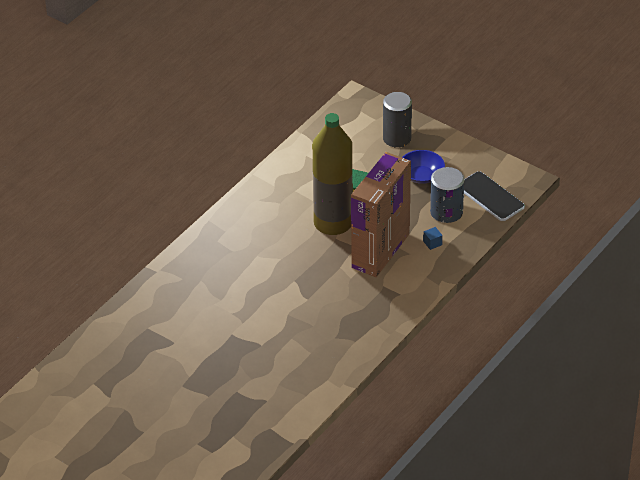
**Question:** distance from camera to the can seen at (397, 119) in metres? Return JSON.
**Answer:** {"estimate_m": 5.19}

**Question:** Which is closer: point (549, 208), the cube seen at (432, 238)? Return JSON.
**Answer:** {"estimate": "cube seen at (432, 238)"}

**Question:** Please tell me the depth of the phone seen at (492, 196) as seen from the camera. [metres] Return JSON.
**Answer:** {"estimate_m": 5.12}

